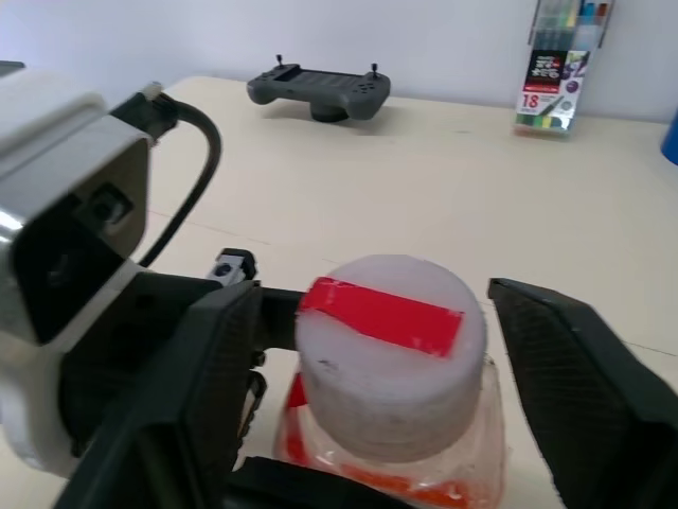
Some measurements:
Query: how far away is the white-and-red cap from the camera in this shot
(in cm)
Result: 9.0 centimeters
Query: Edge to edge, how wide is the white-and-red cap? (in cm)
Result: 3.9 centimeters
